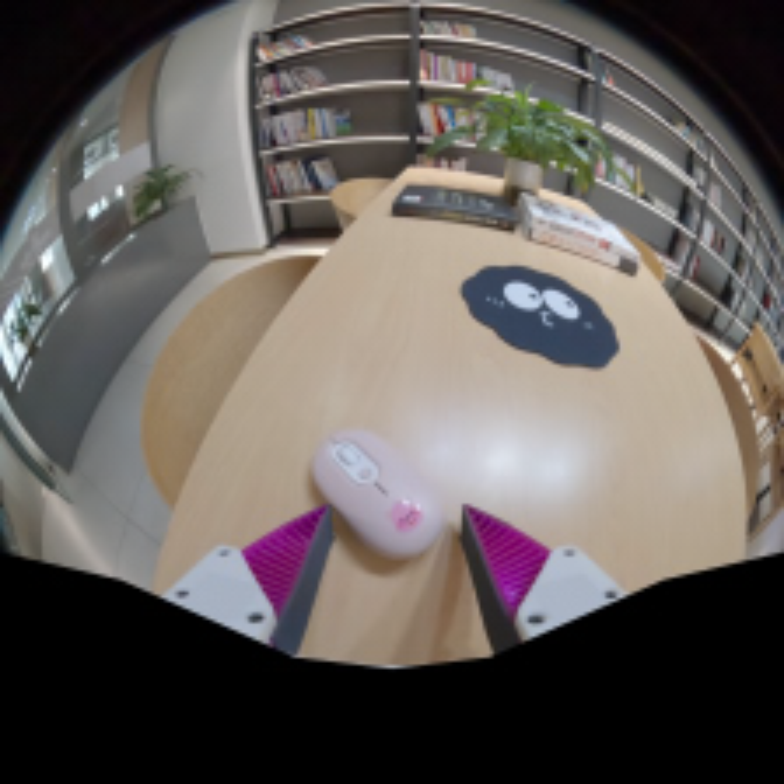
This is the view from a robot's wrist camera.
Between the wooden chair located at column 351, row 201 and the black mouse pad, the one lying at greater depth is the wooden chair.
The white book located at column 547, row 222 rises 2.1 inches from the table.
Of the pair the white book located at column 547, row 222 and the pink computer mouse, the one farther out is the white book.
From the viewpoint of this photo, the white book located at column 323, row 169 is 67.5 inches away.
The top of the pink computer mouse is 1.4 inches above the table.
